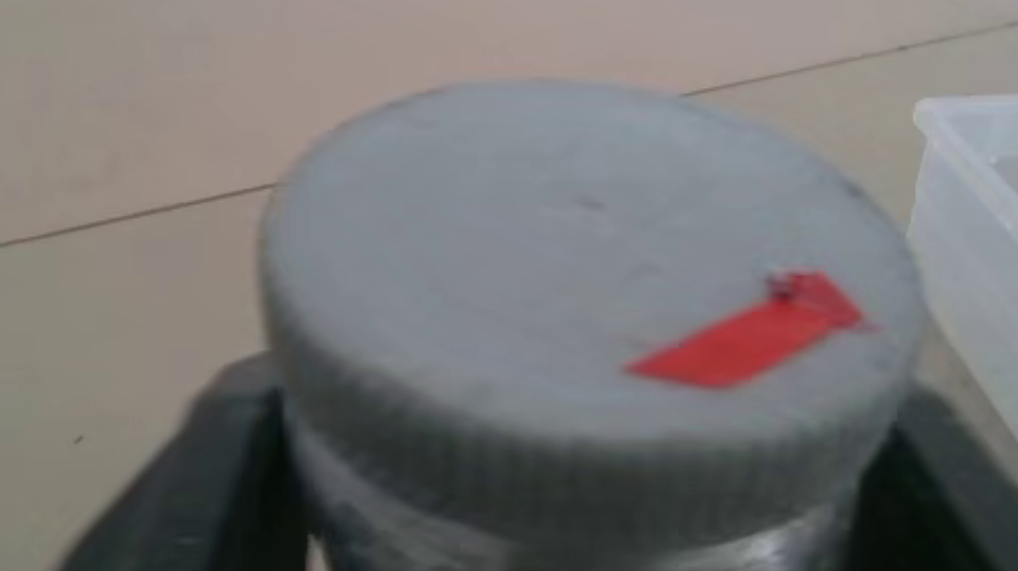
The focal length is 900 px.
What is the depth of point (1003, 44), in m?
0.37
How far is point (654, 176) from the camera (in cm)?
6.9
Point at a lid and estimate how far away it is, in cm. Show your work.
Location: (483, 249)
Endpoints: (265, 300), (920, 328)
Apparent span = √((920 - 265)² + (328 - 300)²) = 656 px
True span ≈ 4.4 cm
Depth = focal length · true span / apparent span = 900 · 4.4 / 656 = 6.0 cm
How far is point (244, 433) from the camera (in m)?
0.07
